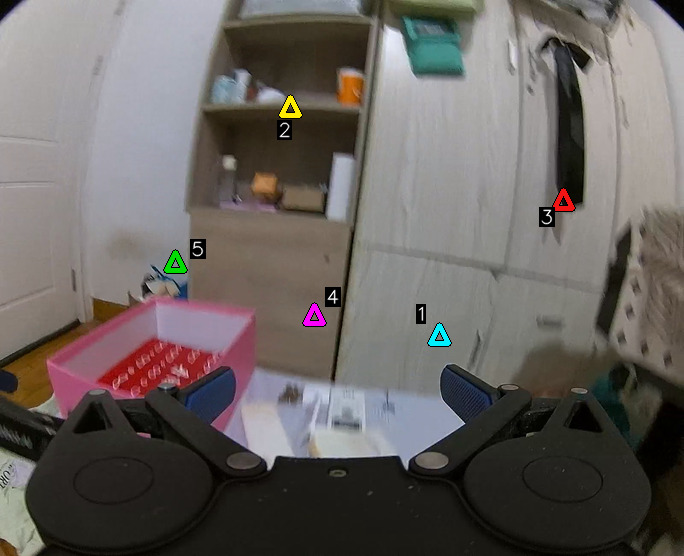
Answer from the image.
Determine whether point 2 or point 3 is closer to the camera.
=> Point 3
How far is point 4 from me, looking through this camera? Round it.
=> 83 centimeters
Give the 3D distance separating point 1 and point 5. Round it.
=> 108 centimeters
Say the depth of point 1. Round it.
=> 79 centimeters
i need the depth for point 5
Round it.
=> 123 centimeters
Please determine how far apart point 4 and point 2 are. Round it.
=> 57 centimeters
